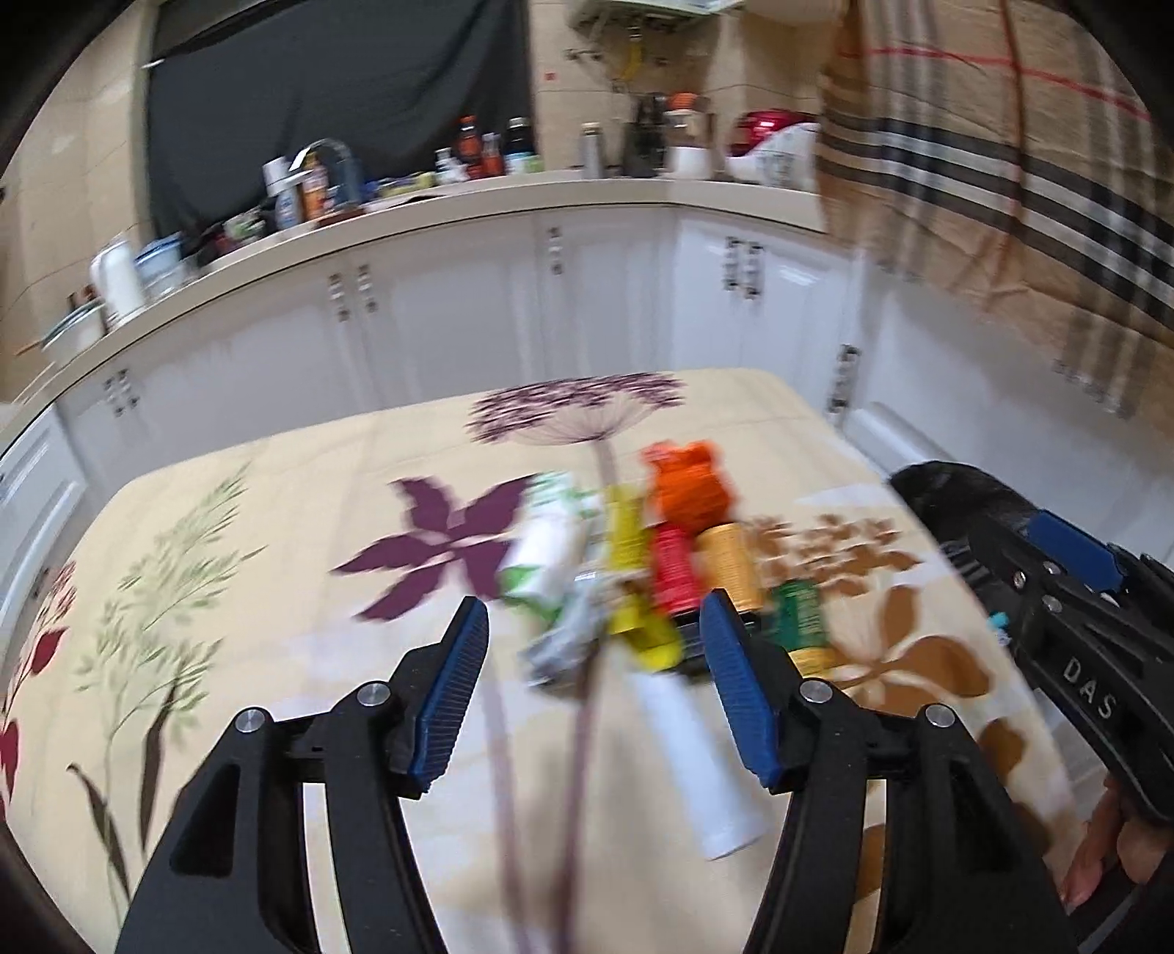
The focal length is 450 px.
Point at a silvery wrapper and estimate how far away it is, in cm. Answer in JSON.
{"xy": [569, 638], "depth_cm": 16.5}
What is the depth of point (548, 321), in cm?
105.3
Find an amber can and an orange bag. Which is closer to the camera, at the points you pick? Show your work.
Amber can: at (727, 561), depth ≈ 19.1 cm
Orange bag: at (687, 488), depth ≈ 21.6 cm
Depths: 19.1 < 21.6
Answer: amber can
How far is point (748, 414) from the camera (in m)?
0.323
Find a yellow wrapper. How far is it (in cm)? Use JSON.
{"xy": [628, 536], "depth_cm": 19.2}
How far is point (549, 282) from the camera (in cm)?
99.2
